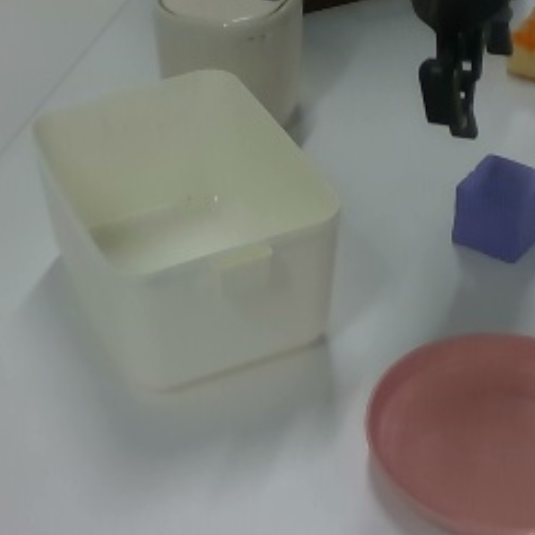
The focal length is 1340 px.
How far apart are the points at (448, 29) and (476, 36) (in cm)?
3.5
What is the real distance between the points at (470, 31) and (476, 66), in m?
0.029
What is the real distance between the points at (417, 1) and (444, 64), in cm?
5.2
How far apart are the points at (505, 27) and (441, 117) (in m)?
0.117
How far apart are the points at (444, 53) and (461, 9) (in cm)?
4.2
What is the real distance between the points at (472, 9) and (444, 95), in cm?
7.0
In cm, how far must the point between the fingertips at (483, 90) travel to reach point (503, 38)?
4.7
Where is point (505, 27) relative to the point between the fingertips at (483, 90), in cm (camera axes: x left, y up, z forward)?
-1.6, 5.2, -1.0
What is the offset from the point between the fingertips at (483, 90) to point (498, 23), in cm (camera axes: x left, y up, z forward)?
-1.1, 5.5, -0.9
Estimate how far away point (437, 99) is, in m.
1.027
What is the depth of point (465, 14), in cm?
99.1
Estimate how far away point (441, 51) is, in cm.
102.0
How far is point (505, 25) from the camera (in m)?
1.100
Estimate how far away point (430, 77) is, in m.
1.014
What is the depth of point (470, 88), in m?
1.046
